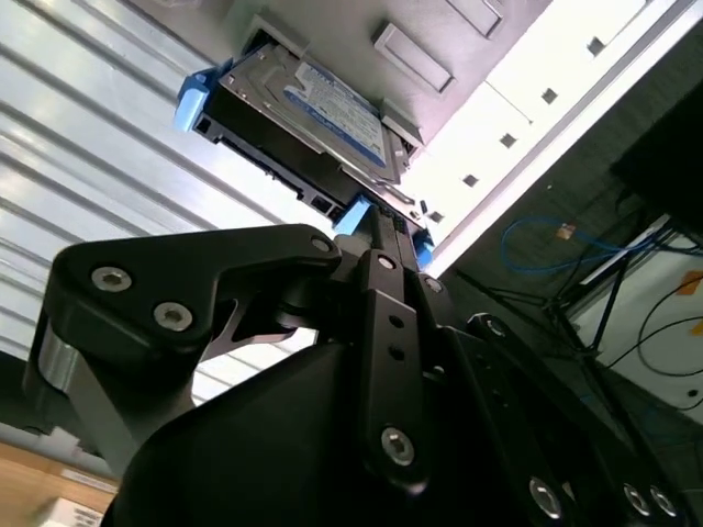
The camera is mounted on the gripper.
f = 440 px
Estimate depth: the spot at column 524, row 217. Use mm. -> 1250 millimetres
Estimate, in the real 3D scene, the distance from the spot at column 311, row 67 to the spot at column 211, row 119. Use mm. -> 117 millimetres
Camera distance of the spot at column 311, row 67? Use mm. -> 258 millimetres
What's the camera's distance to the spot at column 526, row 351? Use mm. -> 116 millimetres
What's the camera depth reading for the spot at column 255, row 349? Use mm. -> 438 millimetres
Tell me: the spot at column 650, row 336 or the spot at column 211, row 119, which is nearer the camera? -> the spot at column 211, row 119
